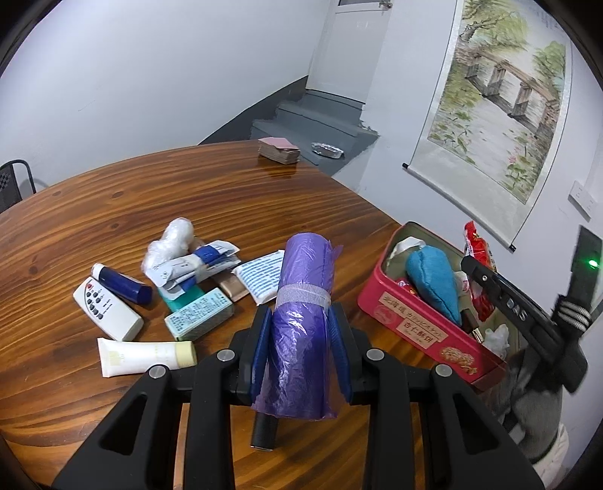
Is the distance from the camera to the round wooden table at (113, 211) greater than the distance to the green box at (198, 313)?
Yep
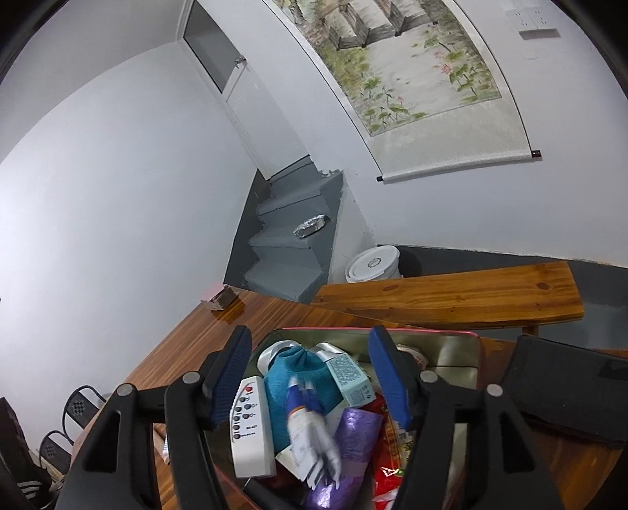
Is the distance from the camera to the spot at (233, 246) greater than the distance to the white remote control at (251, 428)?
Yep
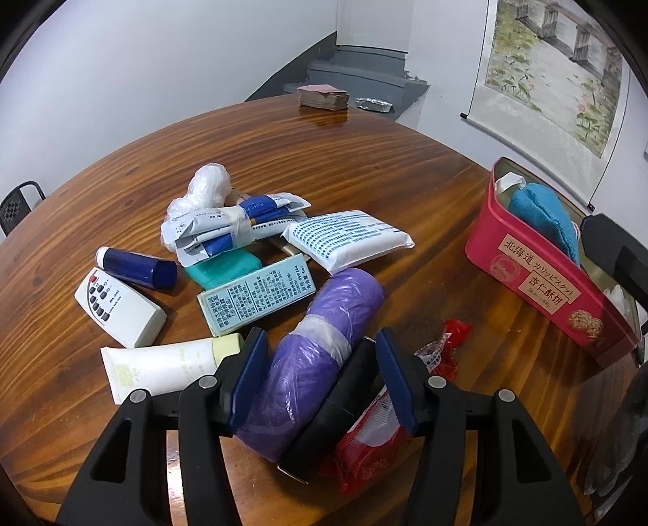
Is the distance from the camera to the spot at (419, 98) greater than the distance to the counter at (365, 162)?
Yep
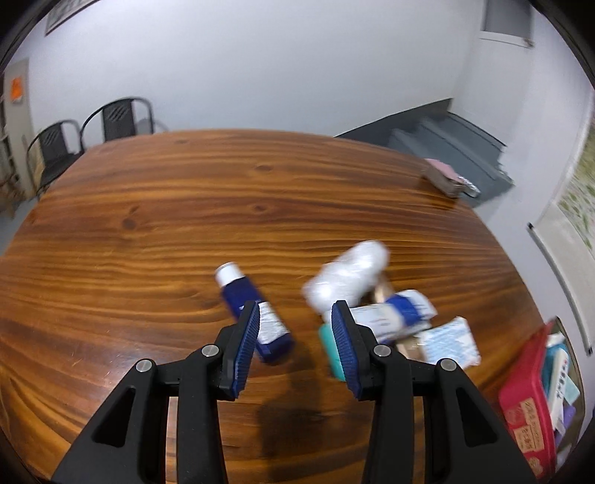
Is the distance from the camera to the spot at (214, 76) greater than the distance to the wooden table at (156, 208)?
Yep
